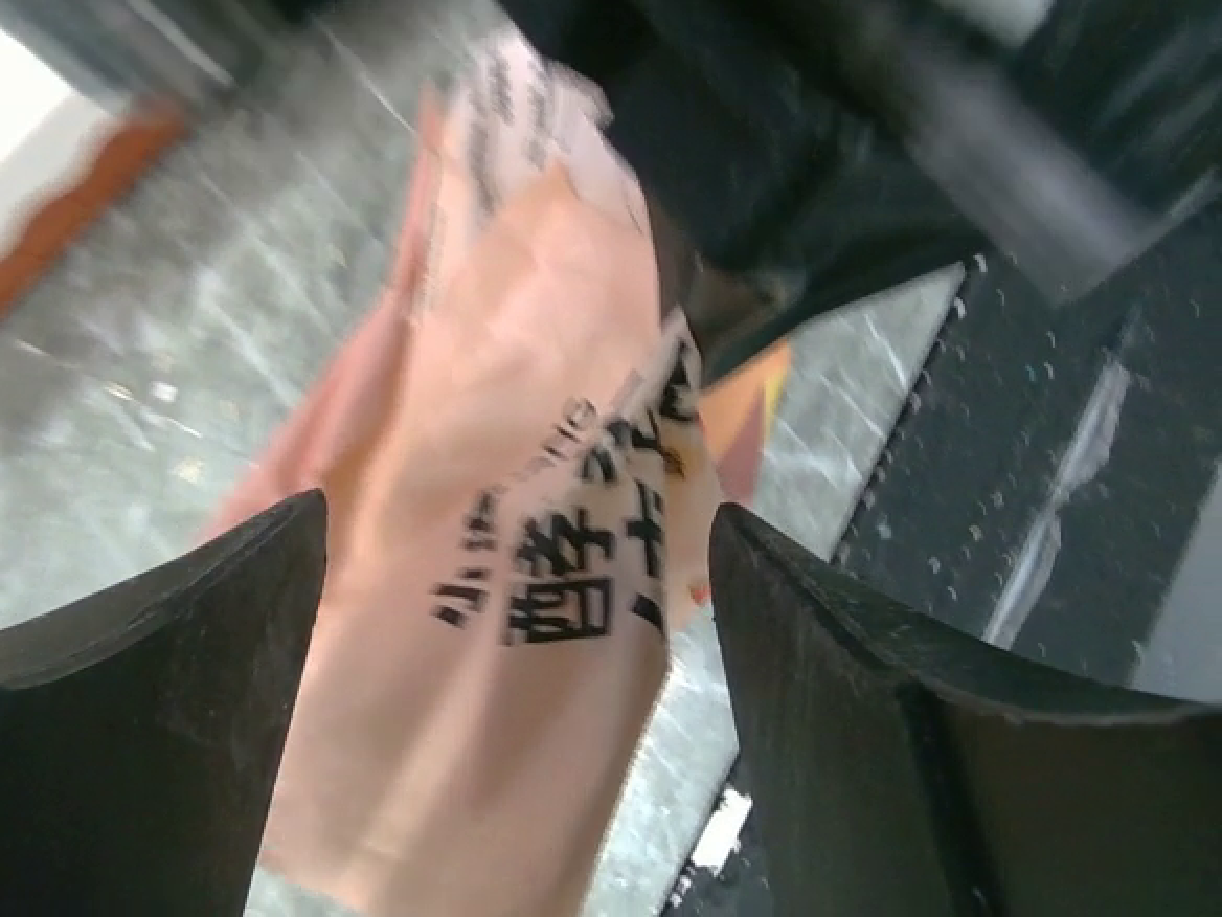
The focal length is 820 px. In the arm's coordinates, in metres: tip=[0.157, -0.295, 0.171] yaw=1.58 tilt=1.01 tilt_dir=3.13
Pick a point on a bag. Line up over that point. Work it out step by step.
Bag: pixel (499, 436)
Going straight down, the gripper lands at: (517, 517)
Offset right in the image ≈ -0.006 m
Offset up in the image ≈ 0.019 m
Image right, in the arm's axes = (cos(yaw), sin(yaw)) = (cos(1.58), sin(1.58)) = (-0.009, 1.000)
Image up, in the arm's axes = (-sin(yaw), cos(yaw)) = (-1.000, -0.009)
Move = offset right · image right + offset up · image up = -0.006 · (-0.009, 1.000) + 0.019 · (-1.000, -0.009) = (-0.019, -0.006) m
Goal = tip + move = (0.157, -0.295) + (-0.019, -0.006) = (0.138, -0.301) m
Length of the move = √((-0.019)² + (-0.006)²) = 0.01992 m
Already lined up (within 0.02 m)? 0.01992 < 0.02, so yes
